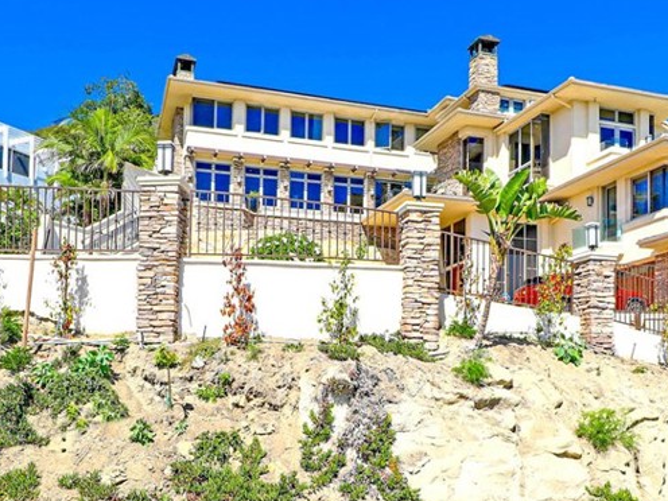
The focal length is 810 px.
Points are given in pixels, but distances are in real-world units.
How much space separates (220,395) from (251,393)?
1.67 ft

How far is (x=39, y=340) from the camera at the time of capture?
47.1ft

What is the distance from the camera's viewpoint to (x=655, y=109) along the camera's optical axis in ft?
107

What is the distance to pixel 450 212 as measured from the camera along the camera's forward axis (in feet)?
99.5

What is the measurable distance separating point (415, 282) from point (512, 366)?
2.39 m

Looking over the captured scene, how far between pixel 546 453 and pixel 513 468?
730 mm

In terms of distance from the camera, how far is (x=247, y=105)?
3716 centimetres

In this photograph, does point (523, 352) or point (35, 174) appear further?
point (35, 174)

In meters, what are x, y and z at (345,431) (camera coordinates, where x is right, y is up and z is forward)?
(0.19, -2.89, 12.74)

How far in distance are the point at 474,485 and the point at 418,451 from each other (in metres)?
1.01

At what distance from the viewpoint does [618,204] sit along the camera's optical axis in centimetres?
3003

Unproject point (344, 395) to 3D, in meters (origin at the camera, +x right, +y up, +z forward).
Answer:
(0.17, -2.38, 13.17)

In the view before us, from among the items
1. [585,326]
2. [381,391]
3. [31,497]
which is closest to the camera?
[31,497]

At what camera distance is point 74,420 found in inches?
501

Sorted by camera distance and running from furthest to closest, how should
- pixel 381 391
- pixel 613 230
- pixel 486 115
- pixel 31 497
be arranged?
pixel 486 115 > pixel 613 230 > pixel 381 391 > pixel 31 497

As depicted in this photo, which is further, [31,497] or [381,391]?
[381,391]

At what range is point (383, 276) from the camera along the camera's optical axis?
15428 millimetres

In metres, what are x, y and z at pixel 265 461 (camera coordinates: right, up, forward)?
(-1.04, -3.24, 12.29)

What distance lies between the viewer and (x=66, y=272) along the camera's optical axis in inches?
591

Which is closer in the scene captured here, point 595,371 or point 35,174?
point 595,371

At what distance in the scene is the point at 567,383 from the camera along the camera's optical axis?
14774 millimetres

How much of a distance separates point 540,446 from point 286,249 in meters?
6.28

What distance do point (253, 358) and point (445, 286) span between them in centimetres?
458
